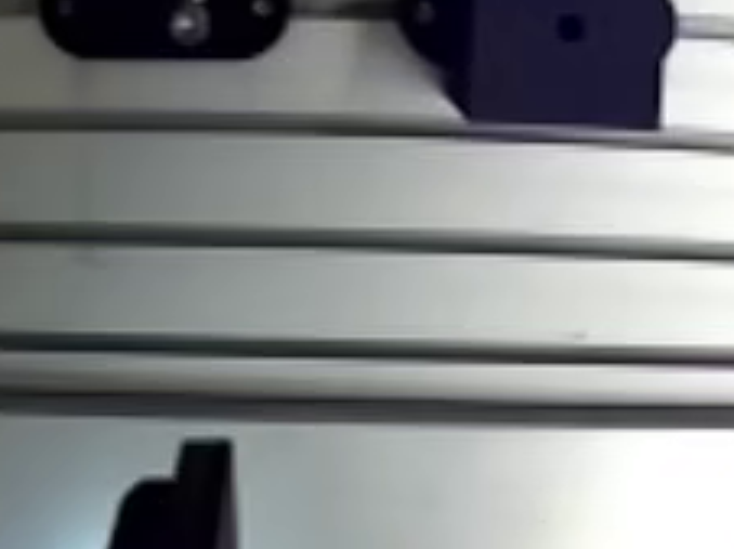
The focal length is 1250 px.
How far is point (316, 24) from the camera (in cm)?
51.5
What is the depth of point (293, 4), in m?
0.520
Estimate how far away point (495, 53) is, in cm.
44.9
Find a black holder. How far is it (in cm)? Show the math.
Position in the image: (108, 4)
Edges: (37, 4), (293, 4)
Span in pixels = 293 - 37 = 256 px
Physical span ≈ 10.7 cm
Distance from the camera = focal length × physical span / span in pixels = 1250 × 10.7 / 256 = 52.2 cm
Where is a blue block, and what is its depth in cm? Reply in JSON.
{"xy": [527, 53], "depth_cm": 44.9}
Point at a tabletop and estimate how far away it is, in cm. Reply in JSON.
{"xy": [576, 251], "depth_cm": 54.7}
